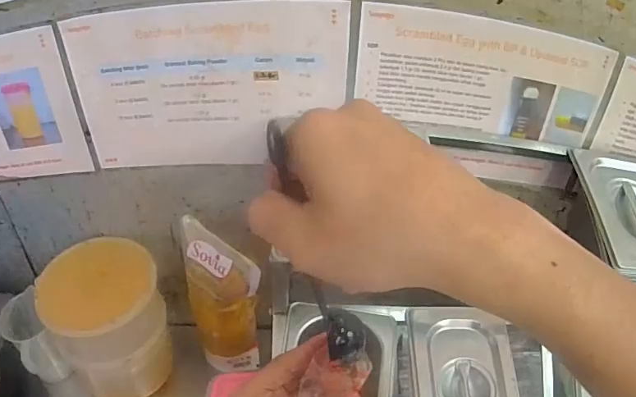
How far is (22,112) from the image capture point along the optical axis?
0.522m

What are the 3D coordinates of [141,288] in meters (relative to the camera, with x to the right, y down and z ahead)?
(-0.215, 0.106, 0.584)

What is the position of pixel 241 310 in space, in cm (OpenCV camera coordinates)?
(-10.5, 15.3, 67.5)

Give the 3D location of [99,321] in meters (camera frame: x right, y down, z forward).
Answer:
(-0.259, 0.139, 0.546)

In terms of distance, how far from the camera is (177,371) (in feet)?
2.521

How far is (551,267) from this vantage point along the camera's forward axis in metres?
0.170

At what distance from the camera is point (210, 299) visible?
0.650 metres

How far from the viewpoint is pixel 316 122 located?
20.6 cm

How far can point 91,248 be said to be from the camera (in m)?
0.609

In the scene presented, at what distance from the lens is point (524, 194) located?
633 mm

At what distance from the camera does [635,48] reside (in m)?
0.478

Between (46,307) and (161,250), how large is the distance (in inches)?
7.21

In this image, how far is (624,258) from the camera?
47.9 centimetres
